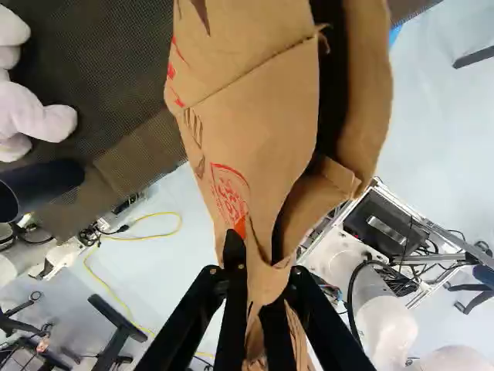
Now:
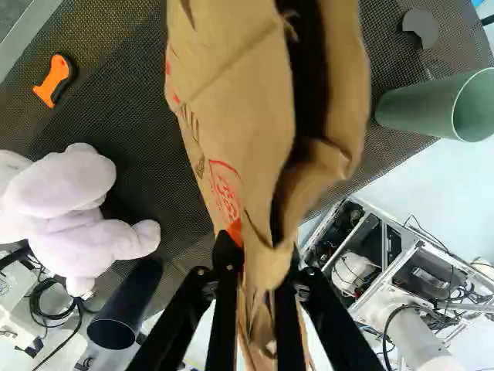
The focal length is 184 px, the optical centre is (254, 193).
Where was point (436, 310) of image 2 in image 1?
[392, 266]
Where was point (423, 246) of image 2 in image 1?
[376, 186]
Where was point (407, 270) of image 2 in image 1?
[362, 219]
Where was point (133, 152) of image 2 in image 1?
[54, 24]
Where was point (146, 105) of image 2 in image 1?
out of view
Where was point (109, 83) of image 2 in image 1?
out of view
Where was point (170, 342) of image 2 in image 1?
on the gripper
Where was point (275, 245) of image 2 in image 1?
on the gripper
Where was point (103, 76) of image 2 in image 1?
out of view
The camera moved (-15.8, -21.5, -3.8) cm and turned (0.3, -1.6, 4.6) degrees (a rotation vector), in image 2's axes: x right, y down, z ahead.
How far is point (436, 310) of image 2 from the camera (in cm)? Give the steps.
In image 1: (392, 266)
Lens distortion: too large to triangulate
Depth ≈ 64.9 cm
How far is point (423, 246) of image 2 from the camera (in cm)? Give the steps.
In image 1: (376, 186)
Lens distortion: small
Corrected for the turn = (376, 186) rotated by (-0.3, 1.6, -4.6) degrees = (383, 177)
Parallax in y = 177 - 246 = -69 px
Pixels from centre = 177 - 193 = -16 px
Depth = (focal length · move down - pixels from centre · move ahead) / parallax = (184 · (-21.5) - (-16) · (-3.8)) / (-69) = (-3956 - 60.8) / (-69) = -4016.8 / (-69) = 58.2 cm
